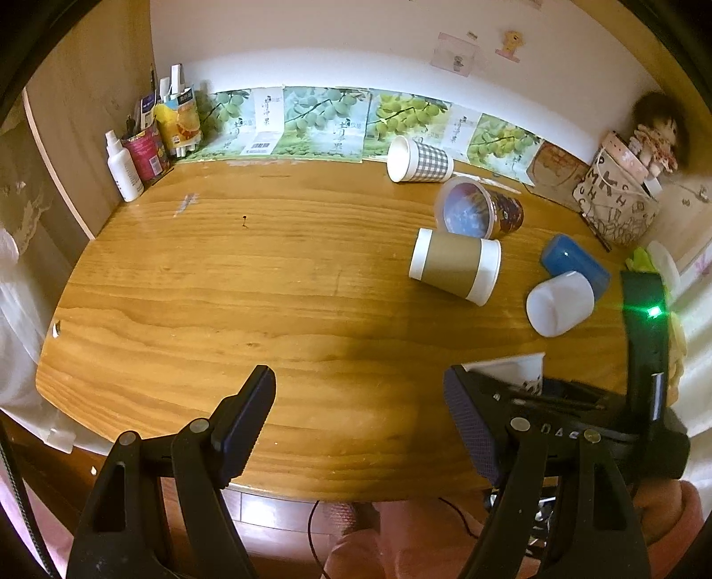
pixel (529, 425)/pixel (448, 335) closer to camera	pixel (529, 425)
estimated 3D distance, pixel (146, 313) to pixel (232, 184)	22.0 cm
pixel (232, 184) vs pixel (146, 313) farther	pixel (232, 184)
